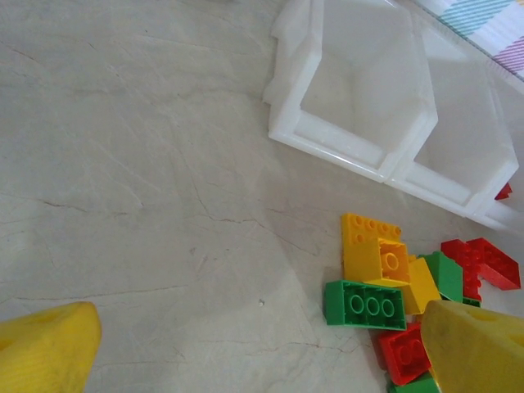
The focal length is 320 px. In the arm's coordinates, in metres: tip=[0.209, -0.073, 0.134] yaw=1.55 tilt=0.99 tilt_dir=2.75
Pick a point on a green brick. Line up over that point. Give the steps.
Green brick: pixel (364, 305)
Where the gripper would land: (160, 333)
Gap right in the image ≈ 0.144 m
Gap up in the image ≈ 0.021 m
Image right, in the arm's axes = (cos(yaw), sin(yaw)) = (cos(1.55), sin(1.55)) = (0.021, 1.000)
Image up, in the arm's axes = (-sin(yaw), cos(yaw)) = (-1.000, 0.021)
Move = gap right × image right + gap up × image up = 0.144 × (0.021, 1.000) + 0.021 × (-1.000, 0.021) = (-0.018, 0.144) m
Target = tip + move = (0.209, -0.073) + (-0.018, 0.144) = (0.191, 0.071) m
Length of the move = √((-0.018)² + 0.144²) = 0.145 m
Lined up before the move (within 0.02 m)? 0.145 ≥ 0.02, so no
